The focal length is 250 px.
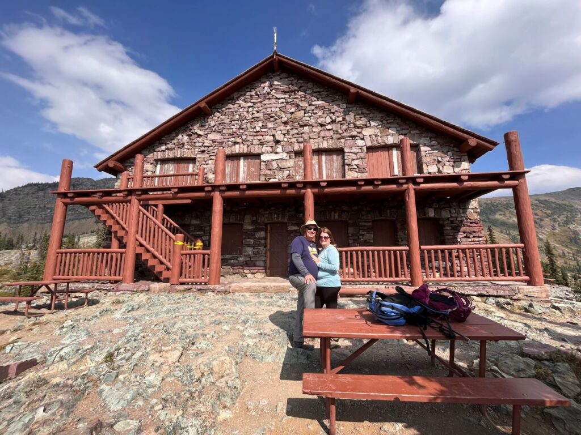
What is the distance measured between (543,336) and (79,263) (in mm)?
11668

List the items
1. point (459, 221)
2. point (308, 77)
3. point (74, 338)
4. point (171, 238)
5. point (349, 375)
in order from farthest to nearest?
point (308, 77)
point (459, 221)
point (171, 238)
point (74, 338)
point (349, 375)

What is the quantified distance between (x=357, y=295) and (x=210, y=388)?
16.4 feet

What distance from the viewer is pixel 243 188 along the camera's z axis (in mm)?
7832

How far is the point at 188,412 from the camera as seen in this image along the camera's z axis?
2.45m

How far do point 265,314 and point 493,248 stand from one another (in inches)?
250

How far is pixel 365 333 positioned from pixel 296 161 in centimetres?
881

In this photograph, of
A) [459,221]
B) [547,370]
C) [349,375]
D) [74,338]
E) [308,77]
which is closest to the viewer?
[349,375]

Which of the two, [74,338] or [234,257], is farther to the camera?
[234,257]

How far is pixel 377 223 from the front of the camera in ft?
33.0

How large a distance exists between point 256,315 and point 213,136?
29.2 feet

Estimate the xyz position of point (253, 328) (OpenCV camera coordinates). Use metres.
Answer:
(-0.64, 1.94, 4.29)

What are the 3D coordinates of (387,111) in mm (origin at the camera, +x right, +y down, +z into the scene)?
(4062, -4443, 10344)

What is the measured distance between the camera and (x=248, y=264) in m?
10.4

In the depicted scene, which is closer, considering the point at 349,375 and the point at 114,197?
the point at 349,375

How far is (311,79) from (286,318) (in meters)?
10.5

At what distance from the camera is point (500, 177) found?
23.1ft

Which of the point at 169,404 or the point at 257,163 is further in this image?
the point at 257,163

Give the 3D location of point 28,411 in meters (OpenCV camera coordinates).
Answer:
(-2.62, 1.94, 2.46)

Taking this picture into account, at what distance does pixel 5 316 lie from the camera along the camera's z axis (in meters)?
5.61

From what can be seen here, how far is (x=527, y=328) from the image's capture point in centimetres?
470

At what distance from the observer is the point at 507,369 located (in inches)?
122

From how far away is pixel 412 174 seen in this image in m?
7.21
